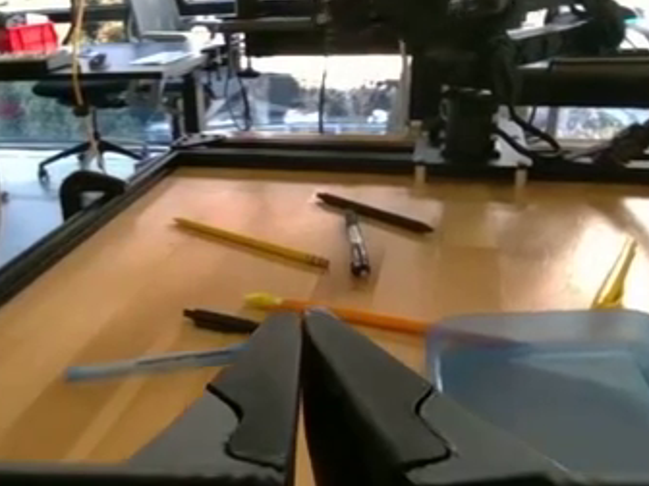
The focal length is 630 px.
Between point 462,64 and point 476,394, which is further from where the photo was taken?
point 462,64

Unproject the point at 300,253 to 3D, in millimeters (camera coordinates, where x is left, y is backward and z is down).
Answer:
(23, -556, 9)

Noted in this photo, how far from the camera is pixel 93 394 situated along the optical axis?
1.229 feet

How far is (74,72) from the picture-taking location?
6.575 ft

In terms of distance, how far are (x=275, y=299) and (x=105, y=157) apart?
286.8cm

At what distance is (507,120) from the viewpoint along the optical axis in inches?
31.42

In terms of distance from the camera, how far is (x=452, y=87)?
711 mm

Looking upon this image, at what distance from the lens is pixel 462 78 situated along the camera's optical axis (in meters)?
0.704

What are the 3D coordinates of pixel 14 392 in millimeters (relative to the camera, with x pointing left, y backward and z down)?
(196, -373, 96)

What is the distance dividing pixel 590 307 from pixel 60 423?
37.2cm

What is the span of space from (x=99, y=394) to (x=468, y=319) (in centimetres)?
25.8

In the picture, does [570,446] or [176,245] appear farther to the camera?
[176,245]

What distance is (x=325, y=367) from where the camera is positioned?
8.6cm

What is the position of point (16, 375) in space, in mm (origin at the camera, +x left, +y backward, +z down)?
(204, -390, 88)

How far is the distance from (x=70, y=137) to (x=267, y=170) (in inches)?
119.36

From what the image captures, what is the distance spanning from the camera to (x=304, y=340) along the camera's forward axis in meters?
0.091

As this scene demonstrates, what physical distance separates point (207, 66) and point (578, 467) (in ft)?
7.482

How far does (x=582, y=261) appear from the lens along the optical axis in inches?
21.84

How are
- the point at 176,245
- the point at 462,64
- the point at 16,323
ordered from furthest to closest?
the point at 462,64 → the point at 176,245 → the point at 16,323

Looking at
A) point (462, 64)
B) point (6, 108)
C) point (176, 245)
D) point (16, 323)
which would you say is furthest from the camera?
point (6, 108)

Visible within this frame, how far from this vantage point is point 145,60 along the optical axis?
2.159 meters

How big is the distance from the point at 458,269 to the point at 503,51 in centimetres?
27.5

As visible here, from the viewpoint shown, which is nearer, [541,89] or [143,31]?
[541,89]
